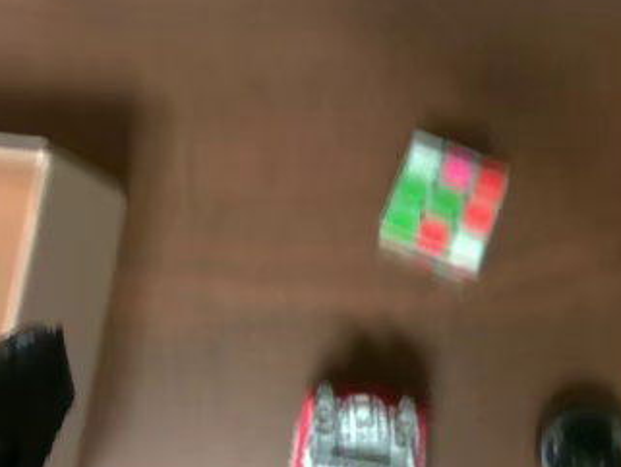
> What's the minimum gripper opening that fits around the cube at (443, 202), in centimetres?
5.5
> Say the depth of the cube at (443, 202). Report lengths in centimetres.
33.6
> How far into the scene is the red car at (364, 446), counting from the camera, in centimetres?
30.2
